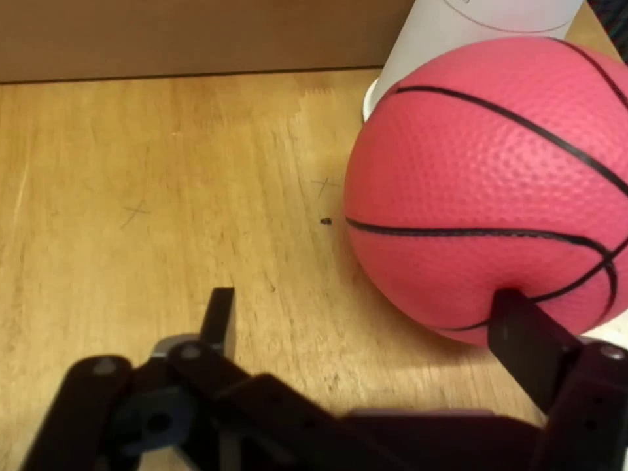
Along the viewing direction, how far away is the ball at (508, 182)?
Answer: 14.8 centimeters
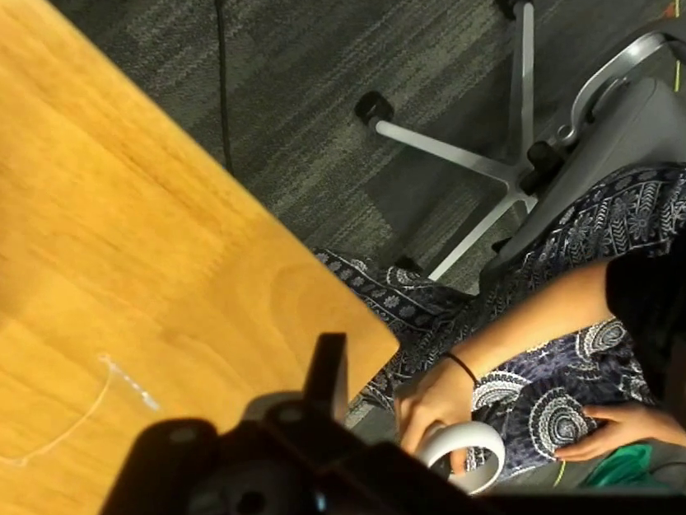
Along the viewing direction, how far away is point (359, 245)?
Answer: 141.5 centimeters
